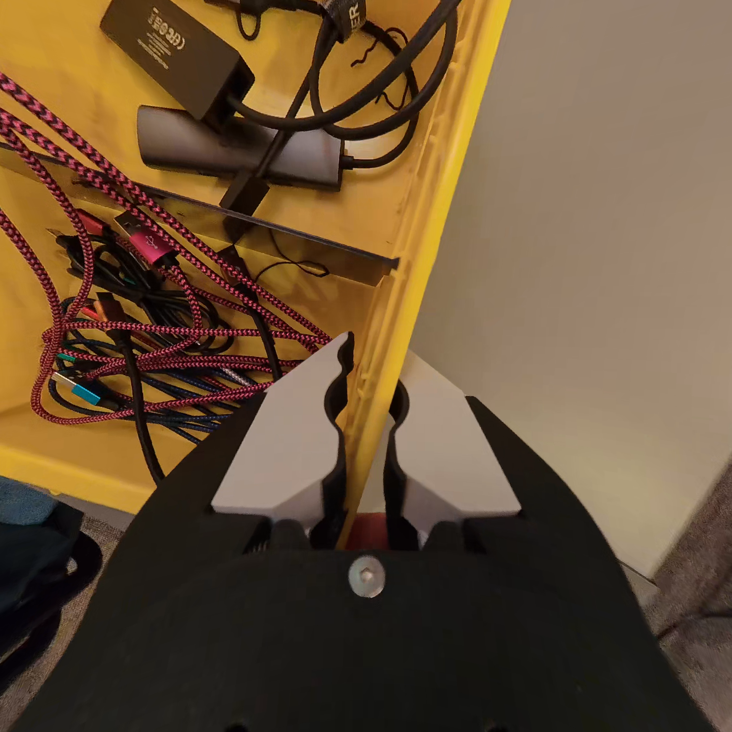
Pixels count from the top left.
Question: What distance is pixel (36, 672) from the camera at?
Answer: 113.6 centimetres

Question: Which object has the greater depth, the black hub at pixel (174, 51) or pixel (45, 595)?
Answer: Pixel (45, 595)

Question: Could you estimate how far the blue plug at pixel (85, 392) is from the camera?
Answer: 18.0 centimetres

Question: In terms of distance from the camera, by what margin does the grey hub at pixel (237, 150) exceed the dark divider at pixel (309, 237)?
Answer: 3.5 centimetres

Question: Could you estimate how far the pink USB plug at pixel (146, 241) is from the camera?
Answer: 13.7 centimetres

